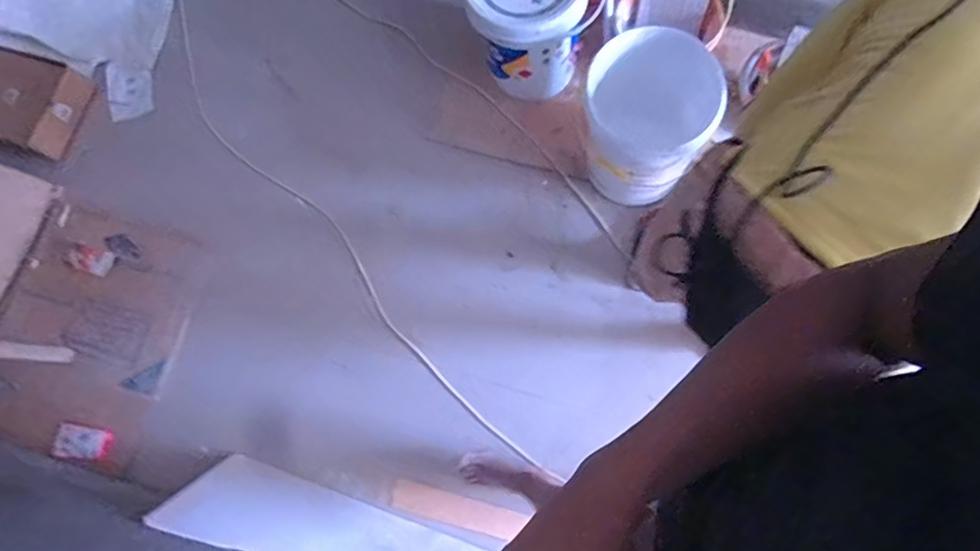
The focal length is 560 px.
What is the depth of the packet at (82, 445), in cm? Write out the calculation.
Endpoints: (53, 438), (110, 450)
Actual size ≈ 14.5 cm
Apparent size = √((110 - 53)² + (450 - 438)²) = 58 px
Distance = focal length × actual size / apparent size = 560 × 14.5 / 58 = 140.0 cm
